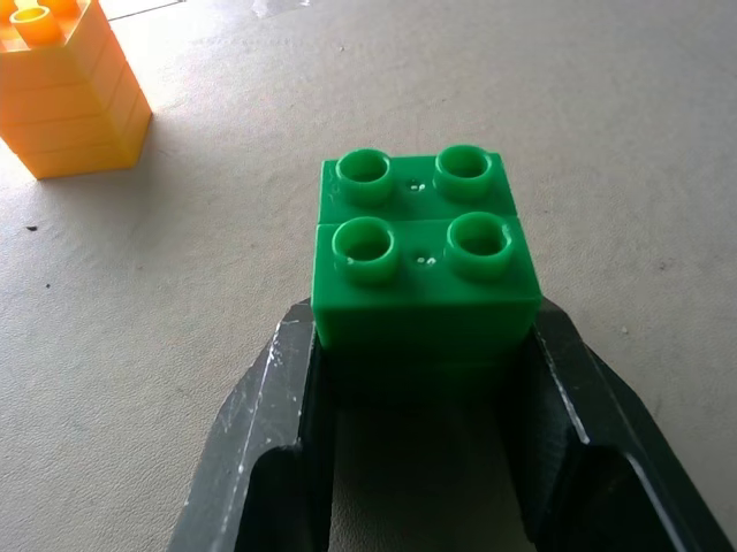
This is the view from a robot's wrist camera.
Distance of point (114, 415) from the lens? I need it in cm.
9.6 centimetres
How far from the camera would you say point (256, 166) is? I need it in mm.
145 millimetres
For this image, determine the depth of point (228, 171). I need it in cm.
14.4 centimetres
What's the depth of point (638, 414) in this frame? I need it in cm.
6.0 centimetres
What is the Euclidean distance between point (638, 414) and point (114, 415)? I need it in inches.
3.8 inches
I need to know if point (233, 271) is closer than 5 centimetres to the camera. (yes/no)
No
